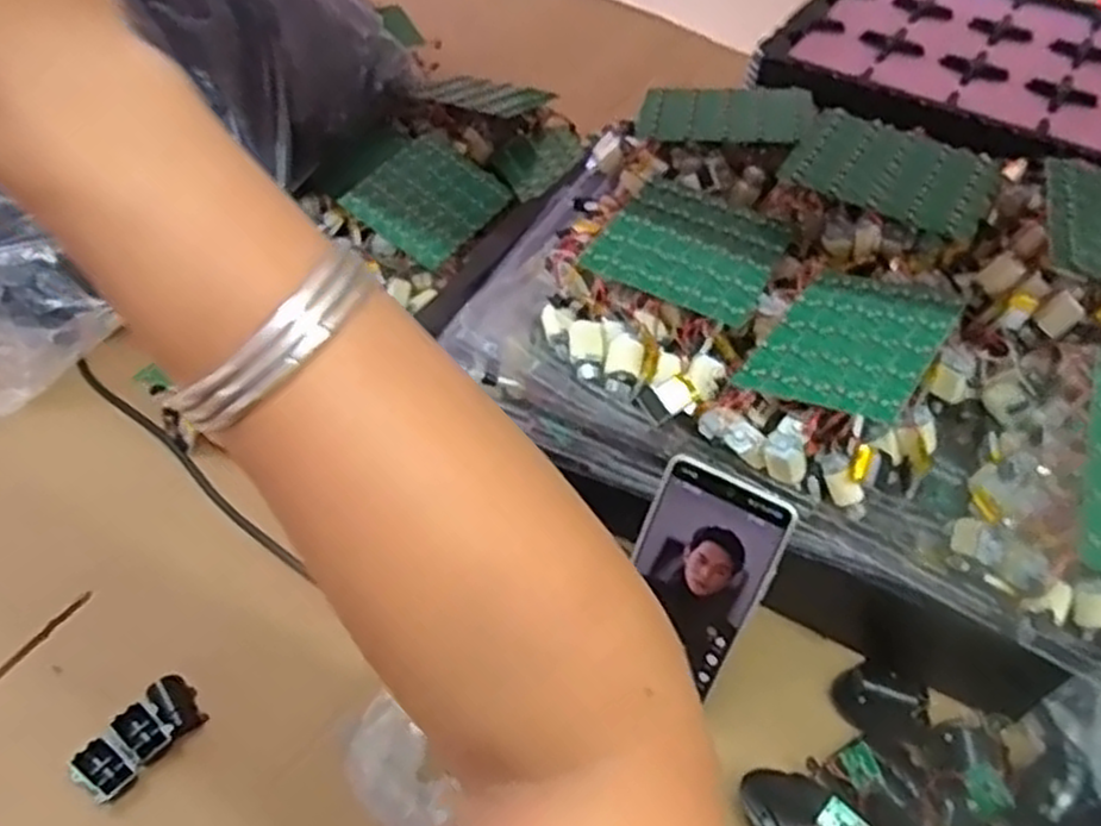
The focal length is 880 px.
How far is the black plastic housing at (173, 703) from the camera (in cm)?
54.8
